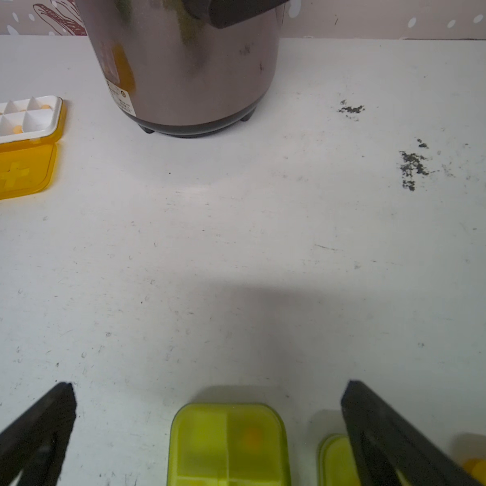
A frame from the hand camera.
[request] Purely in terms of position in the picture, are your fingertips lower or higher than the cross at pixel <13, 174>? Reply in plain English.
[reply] In the picture, the fingertips appear lower than the cross at pixel <13, 174>.
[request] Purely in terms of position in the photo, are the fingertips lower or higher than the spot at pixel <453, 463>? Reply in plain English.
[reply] In the photo, the fingertips appear higher than the spot at pixel <453, 463>.
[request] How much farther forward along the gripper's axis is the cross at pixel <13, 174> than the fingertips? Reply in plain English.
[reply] Along the gripper's pointing direction, the cross at pixel <13, 174> lies ahead of the fingertips by 23.4 cm.
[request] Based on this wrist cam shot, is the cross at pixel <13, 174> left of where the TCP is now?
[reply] Yes
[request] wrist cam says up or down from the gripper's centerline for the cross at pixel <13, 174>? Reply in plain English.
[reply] Going by the hand-eye camera, the hand must shift toward the cross at pixel <13, 174> up.
